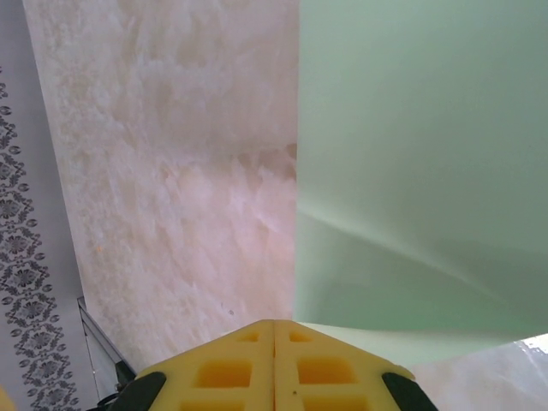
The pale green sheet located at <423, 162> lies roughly 7.1cm from the fingertips.
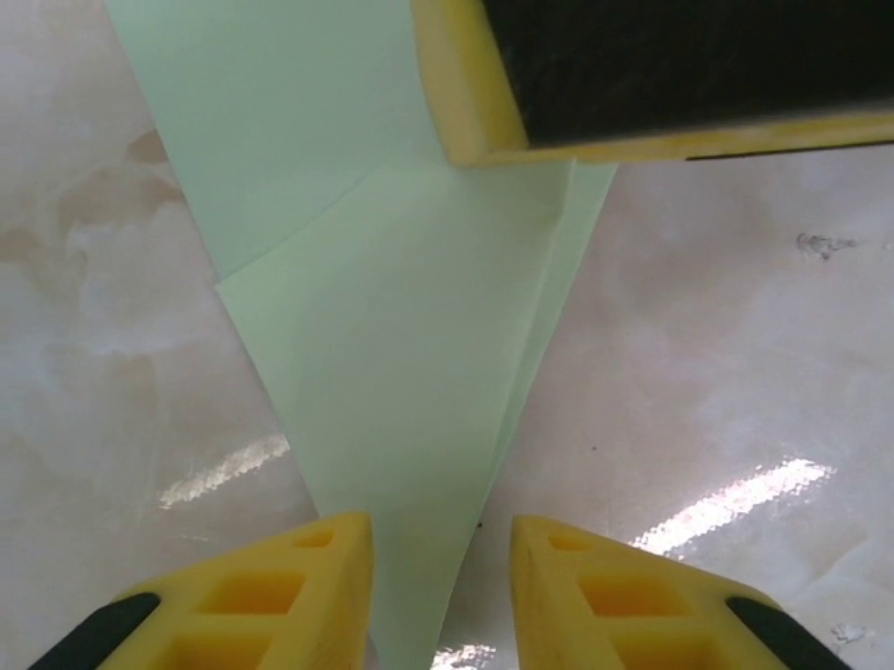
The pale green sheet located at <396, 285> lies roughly 5.1cm from the fingertips.
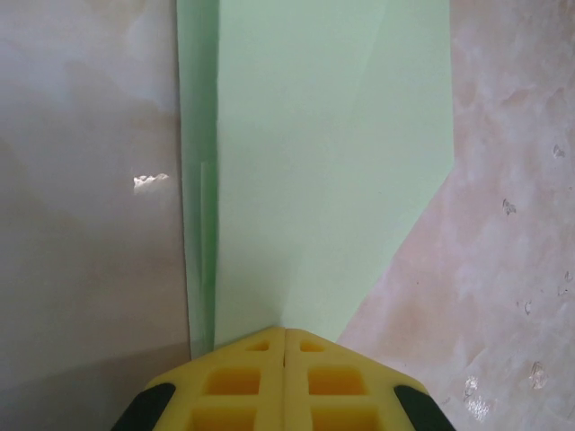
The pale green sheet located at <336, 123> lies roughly 6.3cm from the fingertips.
